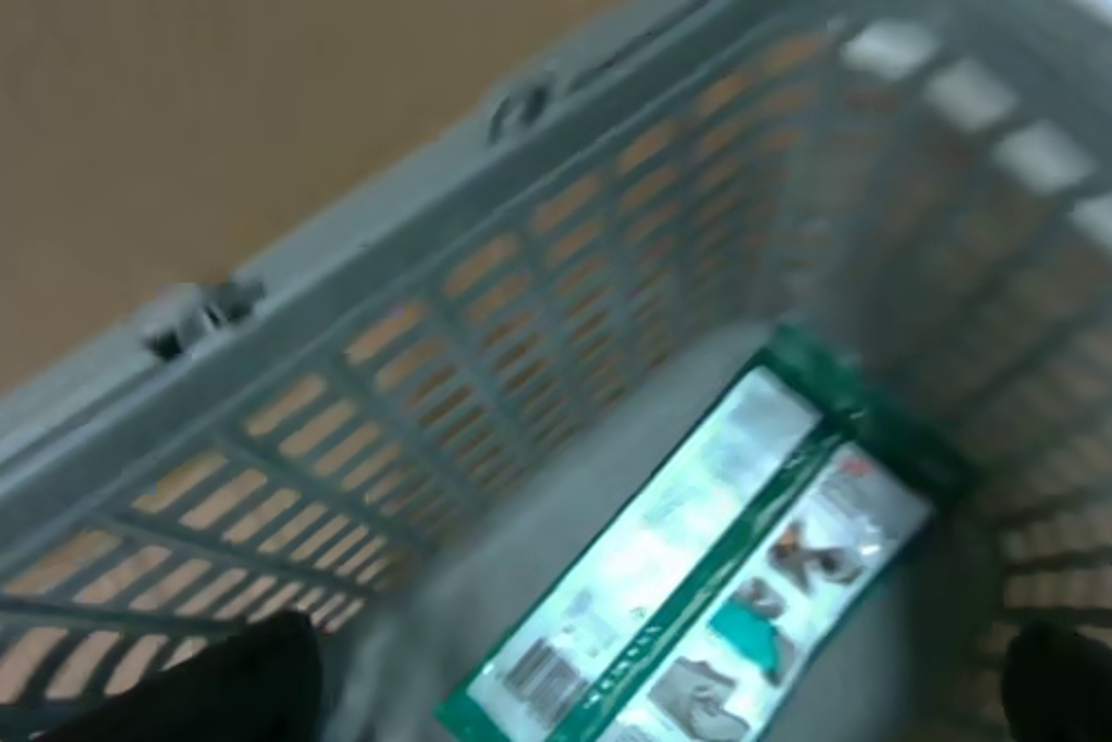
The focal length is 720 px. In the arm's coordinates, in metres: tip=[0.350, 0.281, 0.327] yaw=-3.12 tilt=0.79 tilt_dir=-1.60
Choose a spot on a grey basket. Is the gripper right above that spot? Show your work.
Grey basket: pixel (932, 177)
Spot straight below the gripper: (627, 648)
Gap right in the image ≈ 0.118 m
Gap up in the image ≈ 0.180 m
Image right, in the arm's axes = (cos(yaw), sin(yaw)) = (cos(-3.12), sin(-3.12)) = (-1.000, -0.022)
Image up, in the arm's axes = (-sin(yaw), cos(yaw)) = (0.022, -1.000)
Move = gap right · image right + gap up · image up = 0.118 · (-1.000, -0.022) + 0.180 · (0.022, -1.000) = (-0.114, -0.183) m
New position = tip + move = (0.350, 0.281) + (-0.114, -0.183) = (0.236, 0.098) m
Distance to move = √((-0.114)² + (-0.183)²) = 0.216 m
Lined up (within 0.02 m)? 0.216 ≥ 0.02, so no
